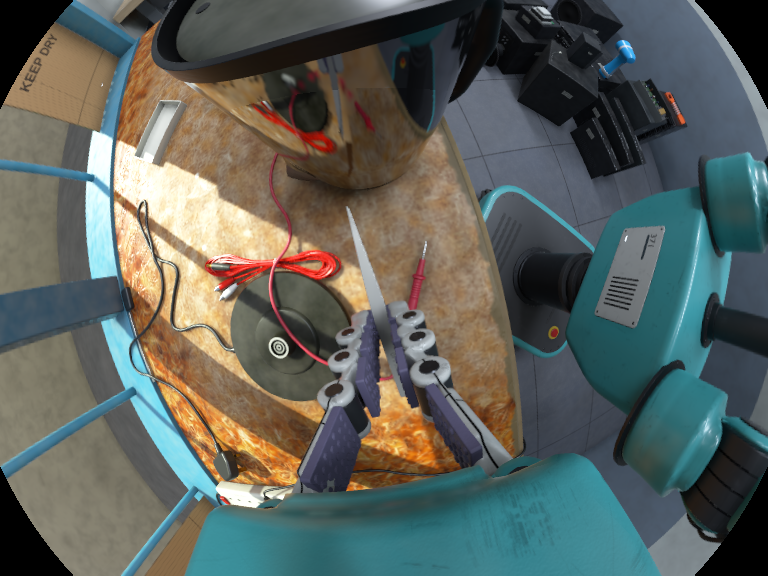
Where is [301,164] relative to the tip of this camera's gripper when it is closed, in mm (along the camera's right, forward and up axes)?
(-54, 1, 108)

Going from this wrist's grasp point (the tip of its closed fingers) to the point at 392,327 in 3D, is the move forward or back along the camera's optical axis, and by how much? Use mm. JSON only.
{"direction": "back", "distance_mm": 19}

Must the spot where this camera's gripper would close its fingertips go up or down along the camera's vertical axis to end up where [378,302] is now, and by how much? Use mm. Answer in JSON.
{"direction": "up", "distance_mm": 18}

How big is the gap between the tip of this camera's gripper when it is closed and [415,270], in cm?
11.5

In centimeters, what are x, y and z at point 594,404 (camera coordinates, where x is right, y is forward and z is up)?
(126.2, 104.8, -69.8)

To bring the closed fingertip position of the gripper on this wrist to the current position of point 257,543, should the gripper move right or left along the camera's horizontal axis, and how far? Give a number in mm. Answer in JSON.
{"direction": "left", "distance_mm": 23}

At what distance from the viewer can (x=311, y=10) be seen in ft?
0.142

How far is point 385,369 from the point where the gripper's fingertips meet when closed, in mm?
131

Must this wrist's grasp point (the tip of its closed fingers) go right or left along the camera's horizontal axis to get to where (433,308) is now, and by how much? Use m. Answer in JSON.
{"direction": "right", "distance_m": 0.050}

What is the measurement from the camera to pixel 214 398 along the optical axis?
28.1 cm

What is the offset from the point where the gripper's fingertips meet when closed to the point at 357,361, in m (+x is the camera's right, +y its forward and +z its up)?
(-0.012, -0.037, -0.005)

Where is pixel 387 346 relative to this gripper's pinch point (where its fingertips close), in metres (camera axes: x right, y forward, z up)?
(0.002, 0.018, -0.011)

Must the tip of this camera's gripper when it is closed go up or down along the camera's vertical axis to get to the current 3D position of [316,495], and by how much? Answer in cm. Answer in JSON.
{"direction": "down", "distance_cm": 1.7}

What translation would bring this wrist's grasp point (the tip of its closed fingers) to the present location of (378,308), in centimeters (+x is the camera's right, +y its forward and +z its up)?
(-0.3, 1.3, 1.4)

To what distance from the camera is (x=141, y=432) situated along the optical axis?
1.248m

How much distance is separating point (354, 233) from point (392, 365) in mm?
90

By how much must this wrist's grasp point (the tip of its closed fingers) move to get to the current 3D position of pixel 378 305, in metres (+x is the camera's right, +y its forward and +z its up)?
(-0.003, 0.012, 0.016)

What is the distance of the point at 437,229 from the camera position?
0.243 meters
